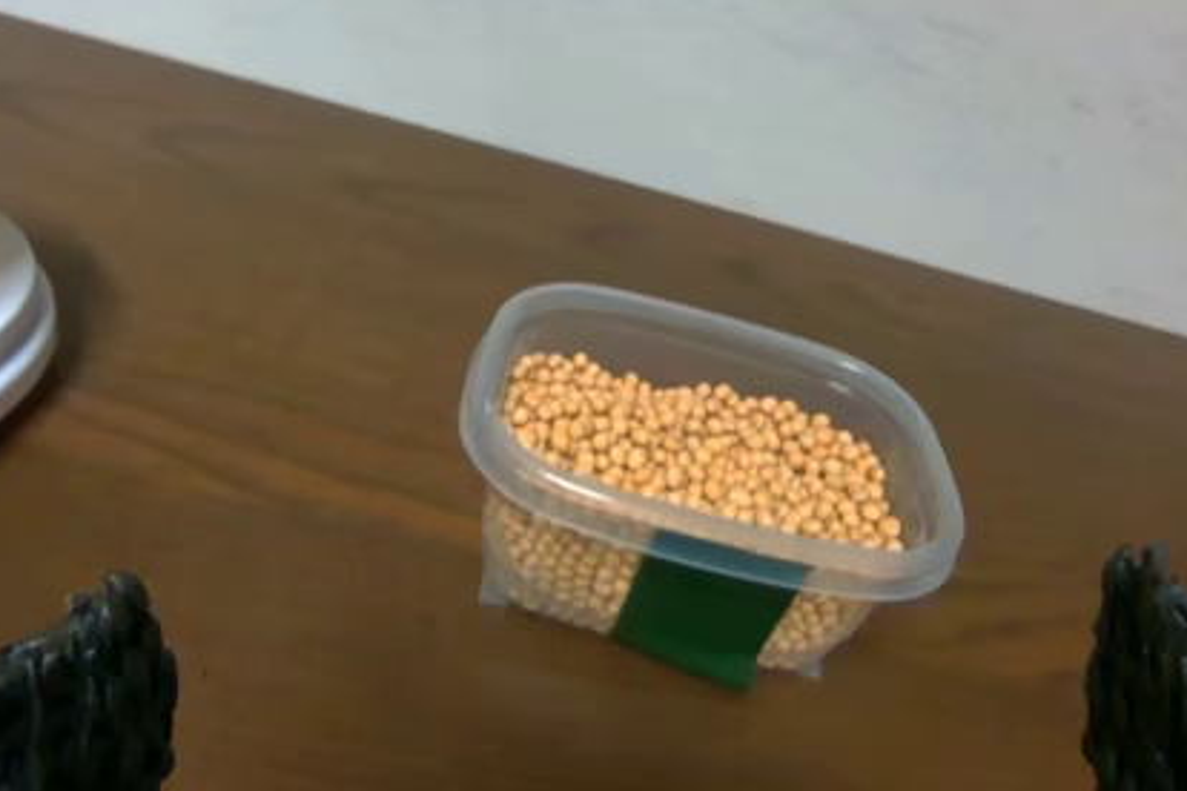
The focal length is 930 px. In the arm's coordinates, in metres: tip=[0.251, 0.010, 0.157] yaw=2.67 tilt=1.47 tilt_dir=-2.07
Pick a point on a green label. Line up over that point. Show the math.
Green label: pixel (703, 611)
Where the gripper would land: below the picture
Error right in the picture ~ 0.060 m
Error up in the picture ~ 0.137 m
Picture right, in the arm's axes = (cos(yaw), sin(yaw)) = (cos(2.67), sin(2.67)) = (-0.891, 0.454)
Picture up, in the arm's axes = (-sin(yaw), cos(yaw)) = (-0.454, -0.891)
Move = error right * picture right + error up * picture up = 0.060 * (-0.891, 0.454) + 0.137 * (-0.454, -0.891) = (-0.116, -0.095) m
Target = tip + move = (0.251, 0.010) + (-0.116, -0.095) = (0.135, -0.085) m
Distance to move = sqrt((-0.116)**2 + (-0.095)**2) = 0.150 m
Already lined up (within 0.02 m)? 0.150 >= 0.02, so no
